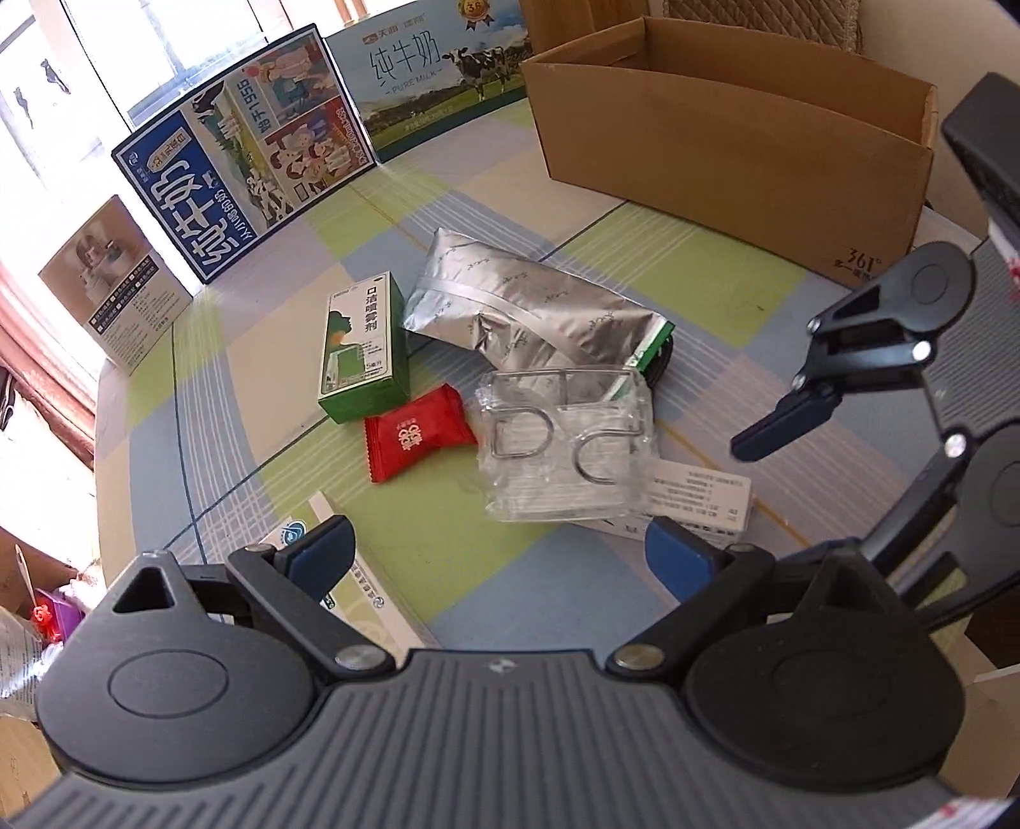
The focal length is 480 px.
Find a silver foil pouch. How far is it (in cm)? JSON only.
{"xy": [526, 315], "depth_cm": 26.4}
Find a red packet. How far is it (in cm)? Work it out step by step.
Position in the image: (408, 433)
Endpoints: (367, 452), (464, 412)
Size in pixels = sqrt((464 - 367)**2 + (452 - 412)**2) = 105 px
Physical size ~ 6.6 cm
Depth = focal length * physical size / size in pixels = 480 * 6.6 / 105 = 30.2 cm
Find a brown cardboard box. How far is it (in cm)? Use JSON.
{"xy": [798, 148], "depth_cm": 22.3}
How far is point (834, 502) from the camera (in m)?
0.199
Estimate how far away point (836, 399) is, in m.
0.153
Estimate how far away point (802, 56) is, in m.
0.294
